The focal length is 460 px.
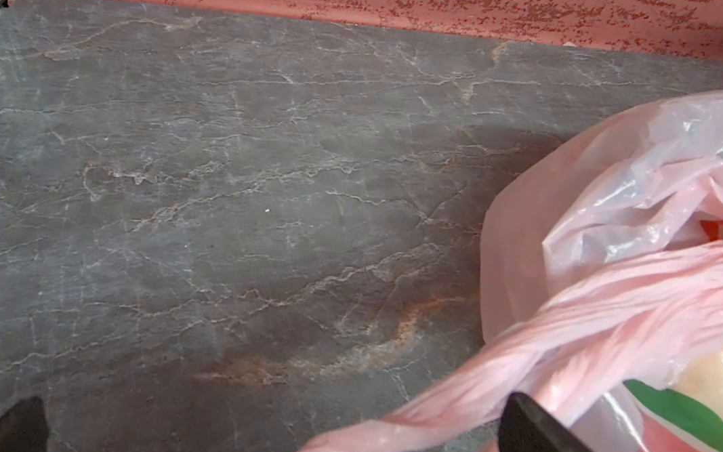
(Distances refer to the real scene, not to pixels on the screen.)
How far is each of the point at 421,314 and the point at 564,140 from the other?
18.7 cm

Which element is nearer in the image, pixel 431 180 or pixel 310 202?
pixel 310 202

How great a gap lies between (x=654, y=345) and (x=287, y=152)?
196 mm

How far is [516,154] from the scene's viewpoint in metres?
0.331

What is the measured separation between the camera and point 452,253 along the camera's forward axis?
265 mm

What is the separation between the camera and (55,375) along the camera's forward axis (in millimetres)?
178

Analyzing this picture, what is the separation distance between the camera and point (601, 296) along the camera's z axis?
0.163 m

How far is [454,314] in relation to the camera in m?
0.243

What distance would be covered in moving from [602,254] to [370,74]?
0.229 meters

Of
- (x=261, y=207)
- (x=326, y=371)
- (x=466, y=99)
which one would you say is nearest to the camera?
(x=326, y=371)

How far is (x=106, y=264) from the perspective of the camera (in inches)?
8.33

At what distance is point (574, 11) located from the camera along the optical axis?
45.4cm

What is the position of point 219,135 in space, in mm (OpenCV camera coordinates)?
(-92, -55, 283)

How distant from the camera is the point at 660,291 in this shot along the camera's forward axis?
0.528ft

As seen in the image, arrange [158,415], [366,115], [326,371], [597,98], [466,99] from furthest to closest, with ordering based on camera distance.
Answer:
1. [597,98]
2. [466,99]
3. [366,115]
4. [326,371]
5. [158,415]

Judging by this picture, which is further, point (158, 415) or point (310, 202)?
point (310, 202)

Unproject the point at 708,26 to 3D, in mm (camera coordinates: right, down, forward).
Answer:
(320, -179, 482)

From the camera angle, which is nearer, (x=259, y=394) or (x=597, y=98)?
(x=259, y=394)

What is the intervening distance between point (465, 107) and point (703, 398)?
0.221 m

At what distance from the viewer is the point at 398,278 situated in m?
0.247

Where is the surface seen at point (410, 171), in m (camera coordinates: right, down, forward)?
(0.029, -0.033, 0.299)

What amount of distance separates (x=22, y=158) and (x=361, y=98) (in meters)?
0.228
